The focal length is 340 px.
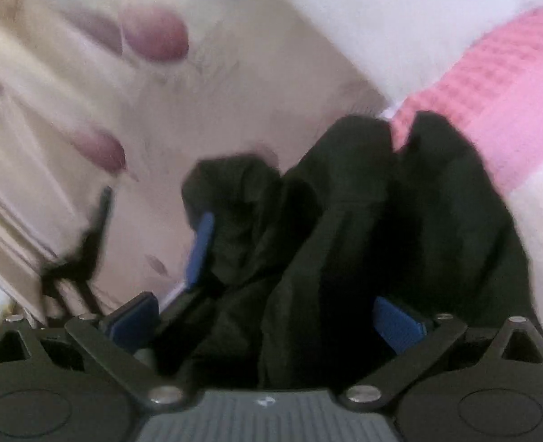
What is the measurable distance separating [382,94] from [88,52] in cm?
54.7

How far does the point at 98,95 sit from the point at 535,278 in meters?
0.710

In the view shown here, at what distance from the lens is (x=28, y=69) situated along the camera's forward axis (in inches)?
21.09

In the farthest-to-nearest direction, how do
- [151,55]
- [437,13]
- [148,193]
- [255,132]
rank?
[148,193] > [255,132] > [151,55] > [437,13]

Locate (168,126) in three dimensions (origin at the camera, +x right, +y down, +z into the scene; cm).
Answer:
(-19.5, -17.9, 59.8)

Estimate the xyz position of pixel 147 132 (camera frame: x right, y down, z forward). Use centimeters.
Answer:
(-24.2, -17.2, 60.8)

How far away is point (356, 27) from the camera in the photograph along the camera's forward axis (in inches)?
17.79

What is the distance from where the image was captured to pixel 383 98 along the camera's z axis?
50.6 centimetres

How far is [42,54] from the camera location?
1.728 feet

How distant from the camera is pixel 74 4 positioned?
0.422 meters

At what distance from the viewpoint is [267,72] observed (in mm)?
503

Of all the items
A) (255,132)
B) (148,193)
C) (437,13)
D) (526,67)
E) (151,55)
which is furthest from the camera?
(148,193)

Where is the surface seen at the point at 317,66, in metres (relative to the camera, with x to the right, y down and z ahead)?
(0.073, -0.245, 0.492)

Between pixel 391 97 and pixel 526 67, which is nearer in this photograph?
pixel 526 67

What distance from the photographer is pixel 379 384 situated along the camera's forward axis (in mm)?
60

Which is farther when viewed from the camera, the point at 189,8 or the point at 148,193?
the point at 148,193

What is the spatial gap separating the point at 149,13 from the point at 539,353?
1.965 ft

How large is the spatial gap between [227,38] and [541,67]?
44.1 cm

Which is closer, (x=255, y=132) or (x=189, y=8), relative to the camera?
(x=189, y=8)

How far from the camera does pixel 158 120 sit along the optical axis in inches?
23.35

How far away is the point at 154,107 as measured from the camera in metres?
0.580

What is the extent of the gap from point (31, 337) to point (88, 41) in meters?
0.638

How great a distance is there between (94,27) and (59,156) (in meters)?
0.383
